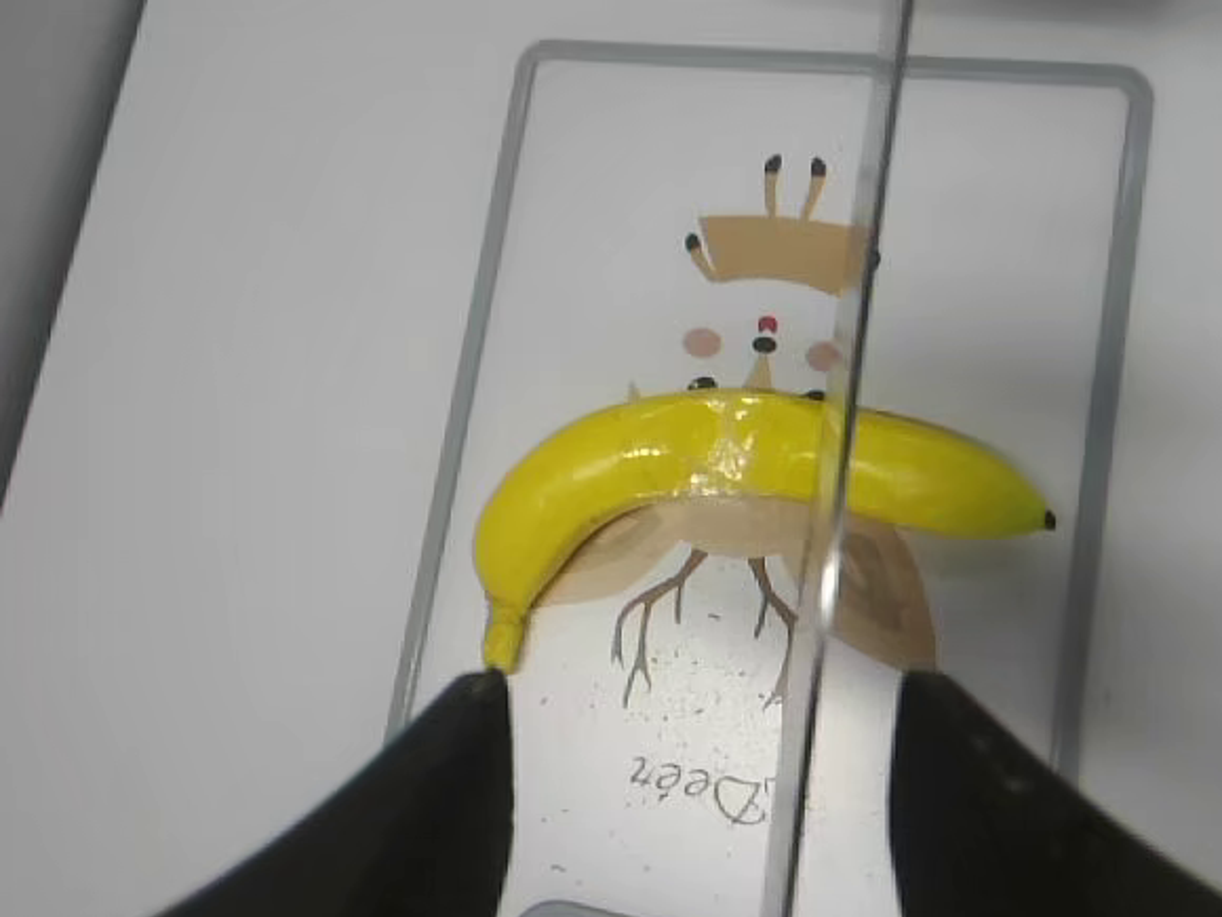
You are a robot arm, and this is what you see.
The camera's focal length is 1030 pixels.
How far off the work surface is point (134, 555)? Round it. About 0 centimeters.
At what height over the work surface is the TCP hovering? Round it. About 23 centimeters.
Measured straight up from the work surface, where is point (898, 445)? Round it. About 4 centimeters.
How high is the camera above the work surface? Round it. About 35 centimeters.
